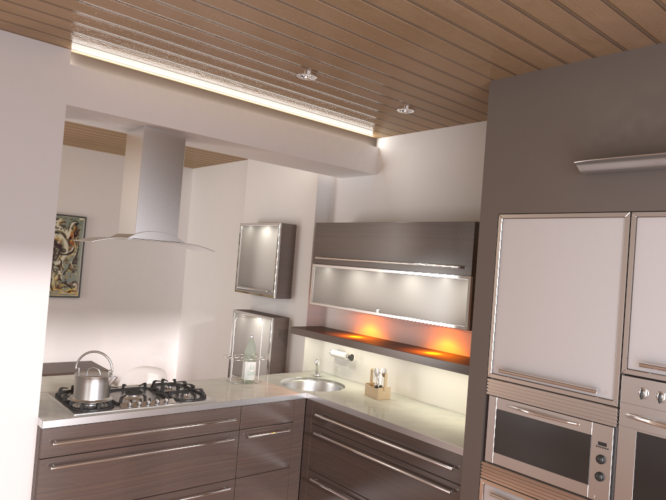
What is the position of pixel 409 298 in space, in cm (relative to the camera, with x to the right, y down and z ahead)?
(46, 29, 348)

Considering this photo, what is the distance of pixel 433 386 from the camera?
3683 millimetres

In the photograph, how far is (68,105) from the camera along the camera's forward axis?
285 cm

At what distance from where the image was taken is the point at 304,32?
2395 mm

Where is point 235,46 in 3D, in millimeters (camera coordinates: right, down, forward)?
(-440, -921, 2613)

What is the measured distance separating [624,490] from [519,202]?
48.9 inches

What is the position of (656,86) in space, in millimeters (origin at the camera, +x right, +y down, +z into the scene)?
(1248, -628, 2225)

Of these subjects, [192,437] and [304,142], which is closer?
[192,437]

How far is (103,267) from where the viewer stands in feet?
19.2

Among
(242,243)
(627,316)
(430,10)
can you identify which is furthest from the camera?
(242,243)

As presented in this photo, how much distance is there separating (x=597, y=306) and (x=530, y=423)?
23.4 inches

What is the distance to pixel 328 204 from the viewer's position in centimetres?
458

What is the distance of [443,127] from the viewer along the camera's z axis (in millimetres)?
3766

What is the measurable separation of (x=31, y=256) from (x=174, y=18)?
1.31 metres

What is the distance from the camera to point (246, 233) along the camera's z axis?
4.94 metres

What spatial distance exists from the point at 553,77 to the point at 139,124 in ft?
6.96

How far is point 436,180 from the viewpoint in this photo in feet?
12.4

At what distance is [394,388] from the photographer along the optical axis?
12.9 ft

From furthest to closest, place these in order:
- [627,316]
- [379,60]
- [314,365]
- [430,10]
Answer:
[314,365] → [379,60] → [627,316] → [430,10]

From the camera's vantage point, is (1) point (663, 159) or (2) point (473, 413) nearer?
(1) point (663, 159)

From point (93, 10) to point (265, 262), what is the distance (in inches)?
103

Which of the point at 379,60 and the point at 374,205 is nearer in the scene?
the point at 379,60

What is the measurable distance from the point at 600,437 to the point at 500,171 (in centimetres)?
123
